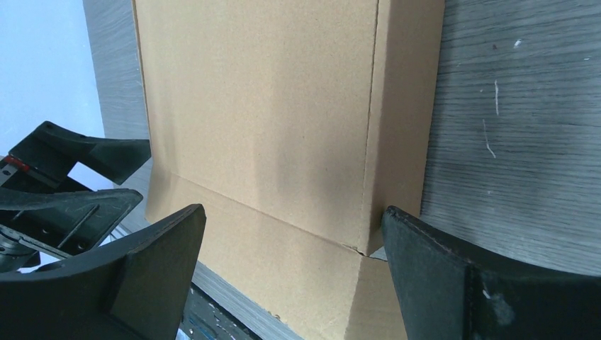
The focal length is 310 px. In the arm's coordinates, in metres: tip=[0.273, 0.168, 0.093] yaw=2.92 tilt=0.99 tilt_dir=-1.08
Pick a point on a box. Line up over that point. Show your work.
Box: pixel (290, 83)
Where the gripper would land: (317, 202)
Error right in the image ≈ -0.017 m
Error up in the image ≈ 0.063 m
Image right, in the arm's axes = (cos(yaw), sin(yaw)) = (cos(2.92), sin(2.92)) = (-0.976, 0.220)
Image up, in the arm's axes = (-sin(yaw), cos(yaw)) = (-0.220, -0.976)
Move = error right × image right + error up × image up = -0.017 × (-0.976, 0.220) + 0.063 × (-0.220, -0.976) = (0.003, -0.065) m
New position = tip + move = (0.273, 0.168) + (0.003, -0.065) = (0.276, 0.103) m
Distance to move = √(0.003² + (-0.065)²) = 0.065 m
Lined up before the move (within 0.02 m)? 0.065 ≥ 0.02, so no
